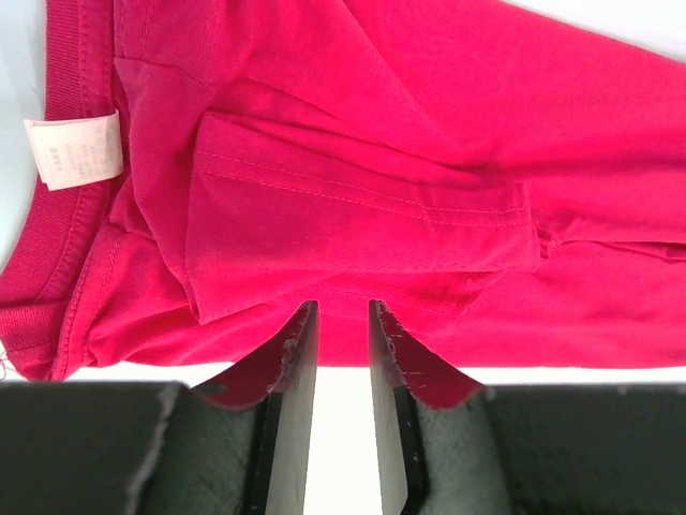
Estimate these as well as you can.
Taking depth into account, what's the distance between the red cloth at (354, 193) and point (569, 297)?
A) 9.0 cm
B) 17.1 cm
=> B) 17.1 cm
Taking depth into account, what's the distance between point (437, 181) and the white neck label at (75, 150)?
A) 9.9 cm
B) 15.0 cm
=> B) 15.0 cm
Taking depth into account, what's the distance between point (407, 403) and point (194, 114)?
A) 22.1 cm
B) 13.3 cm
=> B) 13.3 cm
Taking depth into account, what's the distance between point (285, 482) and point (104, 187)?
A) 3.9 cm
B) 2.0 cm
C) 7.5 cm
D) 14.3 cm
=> D) 14.3 cm
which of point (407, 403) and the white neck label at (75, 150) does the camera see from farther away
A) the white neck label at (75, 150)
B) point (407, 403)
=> A) the white neck label at (75, 150)
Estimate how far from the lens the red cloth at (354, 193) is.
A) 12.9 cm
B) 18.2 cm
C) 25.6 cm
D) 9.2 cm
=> B) 18.2 cm
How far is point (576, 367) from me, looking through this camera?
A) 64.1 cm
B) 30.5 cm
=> B) 30.5 cm
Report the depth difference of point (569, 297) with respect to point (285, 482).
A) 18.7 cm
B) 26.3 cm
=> A) 18.7 cm
